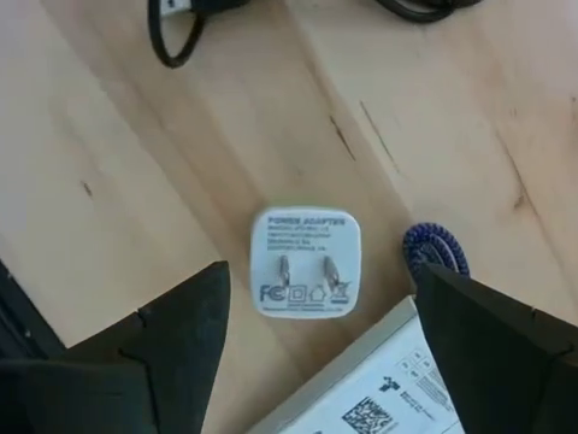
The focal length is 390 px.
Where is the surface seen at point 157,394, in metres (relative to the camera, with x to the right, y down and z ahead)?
(-0.020, 0.028, 0.061)

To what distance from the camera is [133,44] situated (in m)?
0.138

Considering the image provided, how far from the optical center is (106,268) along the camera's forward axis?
0.147m

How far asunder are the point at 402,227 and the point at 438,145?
0.111 feet

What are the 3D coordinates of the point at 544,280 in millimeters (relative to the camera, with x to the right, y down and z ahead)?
(104, 26, 157)

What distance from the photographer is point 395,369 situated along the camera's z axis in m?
0.129

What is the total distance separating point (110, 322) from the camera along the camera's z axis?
15.0cm

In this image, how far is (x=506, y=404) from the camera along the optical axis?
70 mm

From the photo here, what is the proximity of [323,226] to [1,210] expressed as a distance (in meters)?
0.116

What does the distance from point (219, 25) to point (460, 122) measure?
95mm

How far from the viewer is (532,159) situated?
151 millimetres

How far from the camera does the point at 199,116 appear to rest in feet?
0.467

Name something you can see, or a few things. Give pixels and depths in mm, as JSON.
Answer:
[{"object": "white power adapter", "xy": [306, 262], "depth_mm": 139}]

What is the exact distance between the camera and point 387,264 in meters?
0.153

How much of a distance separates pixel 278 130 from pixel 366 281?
67 millimetres
